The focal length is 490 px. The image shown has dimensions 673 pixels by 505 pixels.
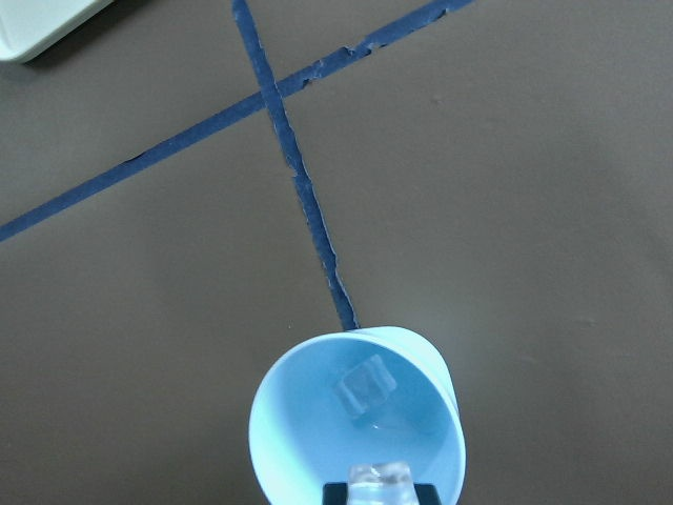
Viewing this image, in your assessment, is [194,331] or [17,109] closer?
[194,331]

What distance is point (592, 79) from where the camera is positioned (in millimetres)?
219

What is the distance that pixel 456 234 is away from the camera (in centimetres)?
23.7

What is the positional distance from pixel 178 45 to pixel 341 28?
0.327 ft

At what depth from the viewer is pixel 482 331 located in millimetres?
234

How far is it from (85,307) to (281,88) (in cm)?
18.3

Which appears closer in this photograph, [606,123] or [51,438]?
[606,123]

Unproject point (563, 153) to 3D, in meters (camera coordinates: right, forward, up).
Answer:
(0.103, 0.223, 0.045)

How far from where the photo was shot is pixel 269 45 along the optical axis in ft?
0.873

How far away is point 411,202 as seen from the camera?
0.244 meters

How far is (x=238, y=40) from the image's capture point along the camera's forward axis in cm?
27.2

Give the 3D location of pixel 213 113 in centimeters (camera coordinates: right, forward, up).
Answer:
(-7.1, 27.7, 7.9)

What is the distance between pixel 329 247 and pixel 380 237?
28 millimetres

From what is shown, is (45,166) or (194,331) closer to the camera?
(194,331)

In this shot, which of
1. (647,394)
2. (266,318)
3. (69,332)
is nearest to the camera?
(647,394)

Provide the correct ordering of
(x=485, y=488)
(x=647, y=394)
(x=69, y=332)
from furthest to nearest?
(x=69, y=332)
(x=485, y=488)
(x=647, y=394)

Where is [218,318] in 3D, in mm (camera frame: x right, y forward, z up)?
(-68, 278, -38)

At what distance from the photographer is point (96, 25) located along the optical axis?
0.301 m

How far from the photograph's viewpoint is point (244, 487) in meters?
0.274

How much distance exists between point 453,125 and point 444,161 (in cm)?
1.8

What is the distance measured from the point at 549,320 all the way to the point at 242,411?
0.170m

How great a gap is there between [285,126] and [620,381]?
0.205 m

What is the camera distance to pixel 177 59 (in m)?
0.284
